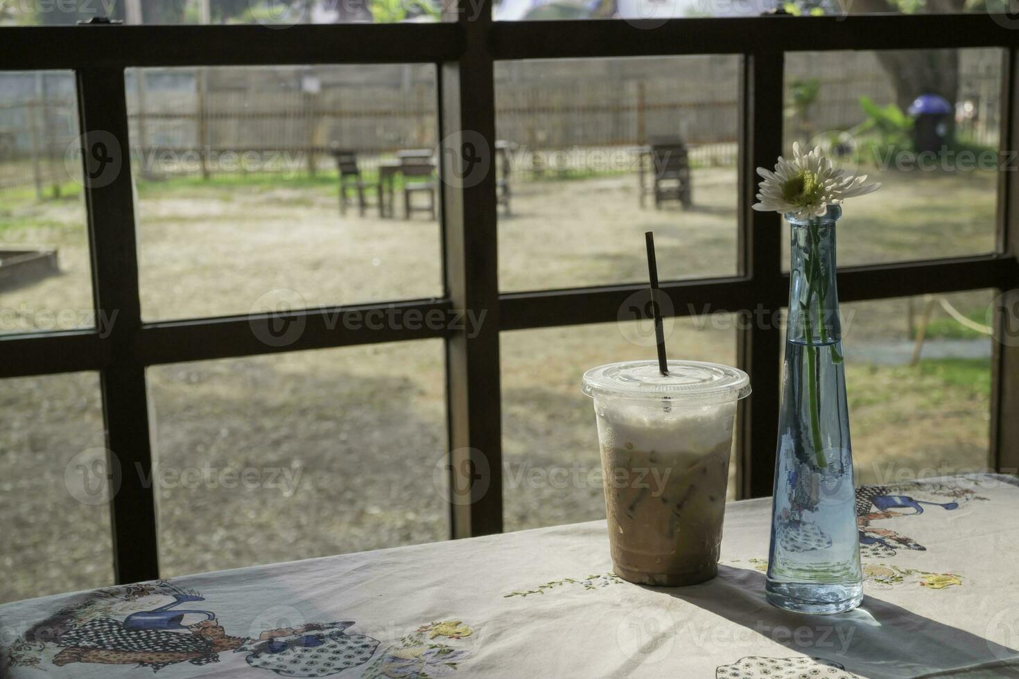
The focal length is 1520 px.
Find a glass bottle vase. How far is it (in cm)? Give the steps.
Position in the image: (814, 440)
Opposite edges: (814, 217), (814, 611)
Size in the image = 611 - 217 = 394 px
Actual size: about 22.0 cm
Distance = focal length * actual size / size in the image = 1520 * 22.0 / 394 = 84.9 cm
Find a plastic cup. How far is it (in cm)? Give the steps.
Position in the image: (665, 464)
Opposite edges: (665, 585), (670, 360)
Size in the image = sqrt((670 - 665)^2 + (585 - 360)^2) = 225 px
Actual size: about 13.0 cm
Distance = focal length * actual size / size in the image = 1520 * 13.0 / 225 = 87.8 cm
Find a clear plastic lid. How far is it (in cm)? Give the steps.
Position in the image: (670, 385)
Opposite edges: (583, 381), (748, 385)
Size in the image = sqrt((748 - 583)^2 + (385 - 381)^2) = 165 px
Actual size: about 9.7 cm
Distance = focal length * actual size / size in the image = 1520 * 9.7 / 165 = 89.4 cm
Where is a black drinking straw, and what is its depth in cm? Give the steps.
Position in the image: (655, 303)
Opposite edges: (648, 231), (663, 373)
Size in the image = sqrt((663 - 648)^2 + (373 - 231)^2) = 143 px
Actual size: about 8.4 cm
Distance = focal length * actual size / size in the image = 1520 * 8.4 / 143 = 89.3 cm
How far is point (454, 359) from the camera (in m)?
1.237
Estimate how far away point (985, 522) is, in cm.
97.5
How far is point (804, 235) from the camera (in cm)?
84.1
